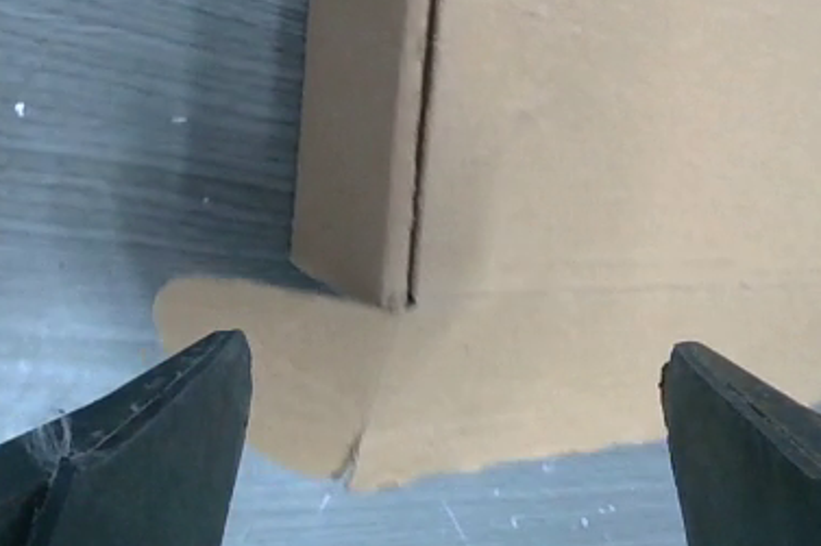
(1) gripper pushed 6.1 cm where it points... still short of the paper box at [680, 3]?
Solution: yep
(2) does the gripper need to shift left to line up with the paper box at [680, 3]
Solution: nope
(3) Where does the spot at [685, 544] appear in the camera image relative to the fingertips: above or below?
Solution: below
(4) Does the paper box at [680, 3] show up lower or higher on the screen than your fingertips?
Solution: higher
